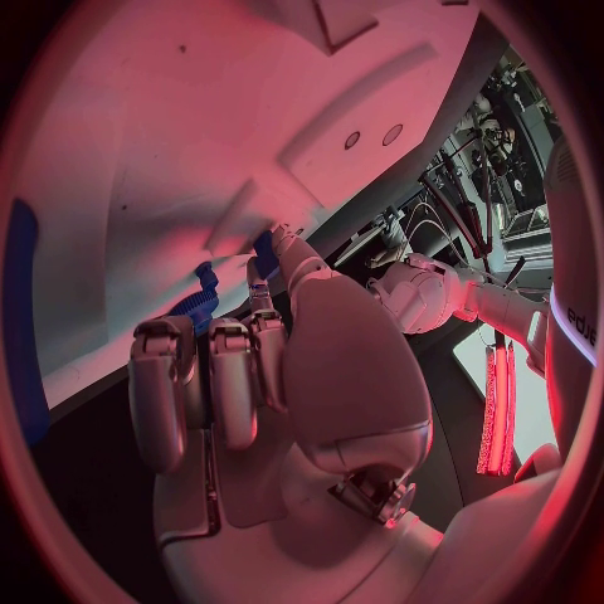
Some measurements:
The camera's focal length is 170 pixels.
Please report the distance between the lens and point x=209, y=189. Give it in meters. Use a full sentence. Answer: The camera sees point x=209, y=189 at a depth of 0.069 meters.
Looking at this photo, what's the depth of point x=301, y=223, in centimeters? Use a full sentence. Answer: Along the camera's viewing axis, point x=301, y=223 is 16.4 centimeters out.
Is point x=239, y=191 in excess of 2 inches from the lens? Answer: yes
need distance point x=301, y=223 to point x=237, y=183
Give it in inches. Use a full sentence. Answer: distance from point x=301, y=223 to point x=237, y=183 is roughly 3.7 inches
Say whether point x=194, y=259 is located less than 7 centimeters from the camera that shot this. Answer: no
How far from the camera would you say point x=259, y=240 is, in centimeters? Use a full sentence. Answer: Point x=259, y=240 is at a depth of 12.9 centimeters.
